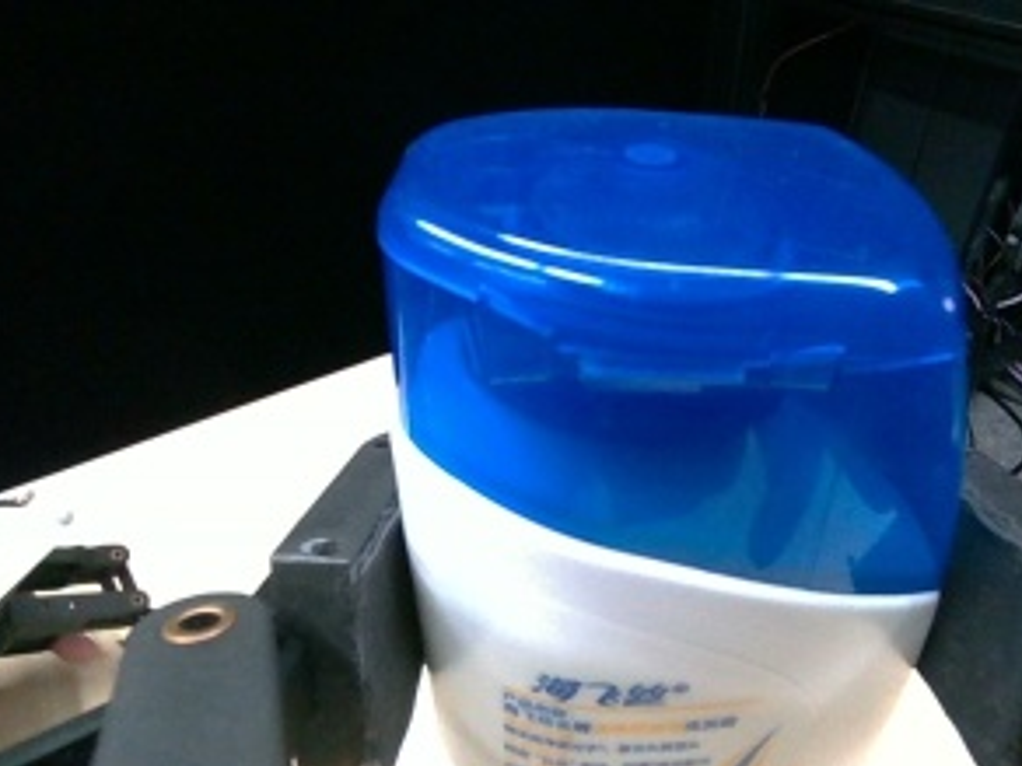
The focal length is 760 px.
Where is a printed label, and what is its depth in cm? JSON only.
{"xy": [635, 760], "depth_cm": 7.4}
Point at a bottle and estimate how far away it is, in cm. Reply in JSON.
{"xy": [677, 638], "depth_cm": 6.7}
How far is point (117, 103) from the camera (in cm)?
71.0
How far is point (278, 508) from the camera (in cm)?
42.9
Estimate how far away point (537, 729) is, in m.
0.07
